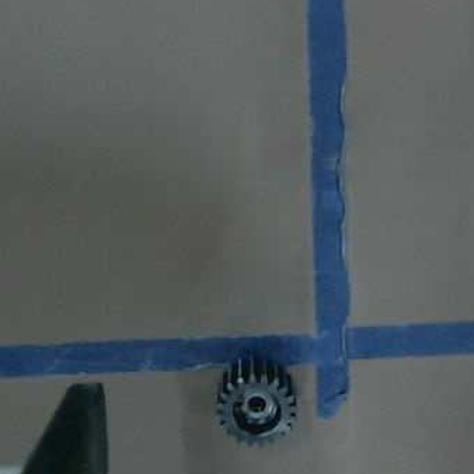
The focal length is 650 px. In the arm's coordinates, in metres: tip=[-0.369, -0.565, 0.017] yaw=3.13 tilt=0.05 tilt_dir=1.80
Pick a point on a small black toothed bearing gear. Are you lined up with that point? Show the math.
Small black toothed bearing gear: pixel (255, 405)
Where the gripper would land: (292, 349)
Gap right in the image ≈ -0.011 m
Gap up in the image ≈ -0.013 m
Image right, in the arm's axes = (cos(yaw), sin(yaw)) = (cos(3.13), sin(3.13)) = (-1.000, 0.012)
Image up, in the arm's axes = (-sin(yaw), cos(yaw)) = (-0.012, -1.000)
Move = gap right × image right + gap up × image up = -0.011 × (-1.000, 0.012) + (-0.013) × (-0.012, -1.000) = (0.011, 0.013) m
New position = tip + move = (-0.369, -0.565) + (0.011, 0.013) = (-0.358, -0.552) m
Distance to move = √(0.011² + 0.013²) = 0.017 m
Lined up (within 0.02 m)? 0.017 < 0.02, so yes
